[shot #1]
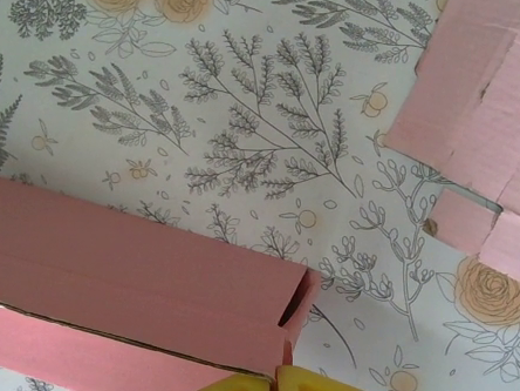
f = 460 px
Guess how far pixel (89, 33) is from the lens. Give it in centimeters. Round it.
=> 27
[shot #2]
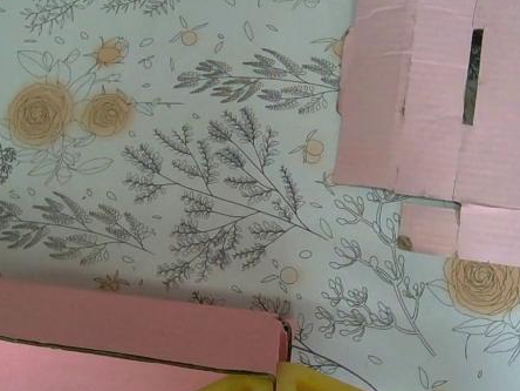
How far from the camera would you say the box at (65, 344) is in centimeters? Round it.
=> 10
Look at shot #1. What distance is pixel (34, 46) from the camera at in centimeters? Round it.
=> 27
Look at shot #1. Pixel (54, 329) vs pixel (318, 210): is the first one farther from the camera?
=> No
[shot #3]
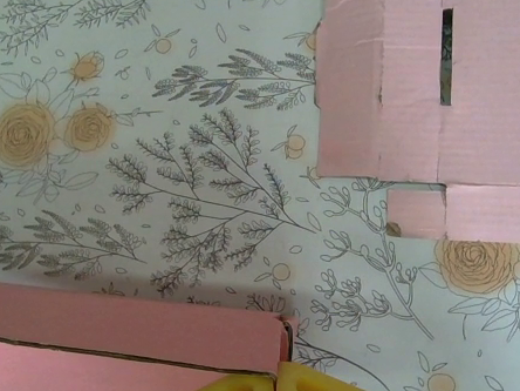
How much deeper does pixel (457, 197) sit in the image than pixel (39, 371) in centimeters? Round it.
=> 12
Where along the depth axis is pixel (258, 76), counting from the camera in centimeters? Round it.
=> 26
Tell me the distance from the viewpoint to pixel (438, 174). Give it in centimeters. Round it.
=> 23
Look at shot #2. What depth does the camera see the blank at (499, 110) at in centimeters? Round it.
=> 23
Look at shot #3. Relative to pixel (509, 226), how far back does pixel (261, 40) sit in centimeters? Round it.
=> 4
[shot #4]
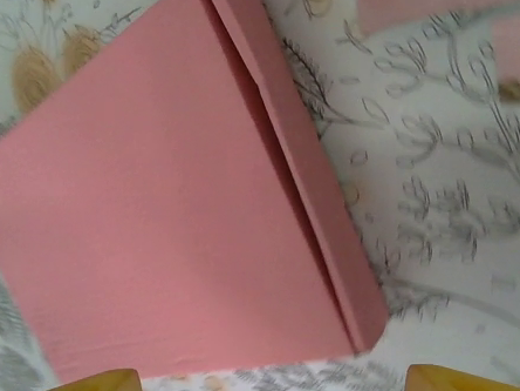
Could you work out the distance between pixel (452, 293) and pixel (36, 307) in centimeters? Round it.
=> 21
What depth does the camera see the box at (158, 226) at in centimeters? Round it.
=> 18
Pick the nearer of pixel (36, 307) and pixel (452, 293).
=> pixel (452, 293)
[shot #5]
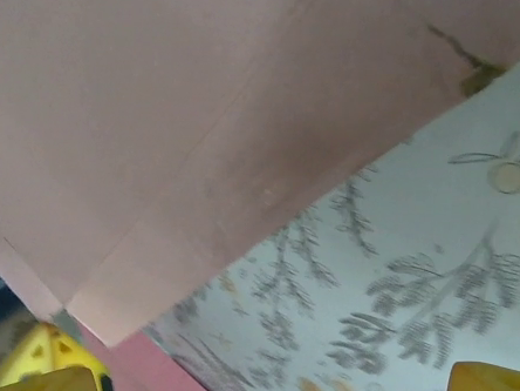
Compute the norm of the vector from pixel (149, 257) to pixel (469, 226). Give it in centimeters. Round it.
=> 10
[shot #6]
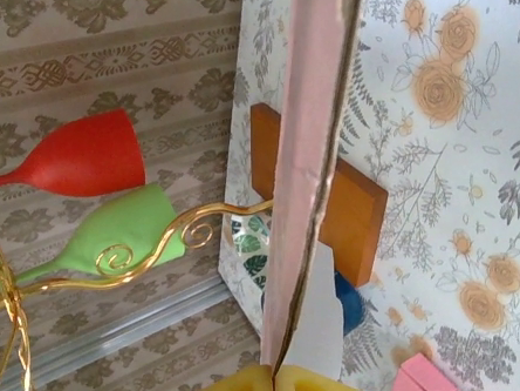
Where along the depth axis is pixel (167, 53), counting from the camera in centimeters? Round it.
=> 54
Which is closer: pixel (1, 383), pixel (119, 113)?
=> pixel (119, 113)
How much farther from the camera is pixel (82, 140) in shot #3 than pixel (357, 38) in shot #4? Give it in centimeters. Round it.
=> 12
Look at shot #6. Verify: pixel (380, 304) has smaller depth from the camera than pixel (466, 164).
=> No
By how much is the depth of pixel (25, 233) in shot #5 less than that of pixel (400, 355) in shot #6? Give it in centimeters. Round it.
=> 28
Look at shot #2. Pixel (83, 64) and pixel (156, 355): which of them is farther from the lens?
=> pixel (83, 64)
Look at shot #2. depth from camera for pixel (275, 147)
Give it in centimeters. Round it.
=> 25
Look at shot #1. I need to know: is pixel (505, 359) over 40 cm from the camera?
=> No
